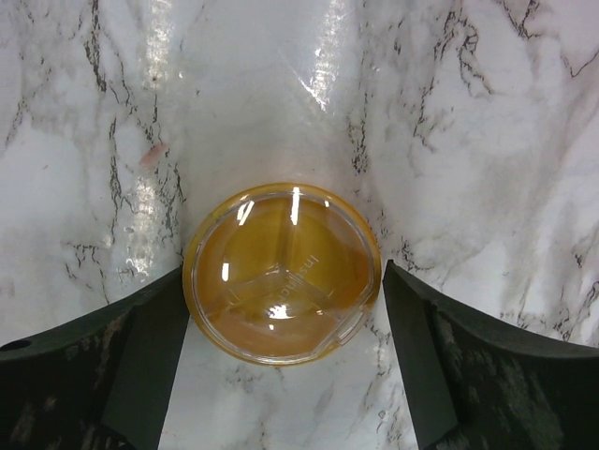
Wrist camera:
> How wide does the hand have to open to take the shallow round container located at (282,266)? (Unit: meters) Number only.
0.077
> Depth of the shallow round container located at (282,266) from the viewer? (Unit: meters) Number only.
0.143
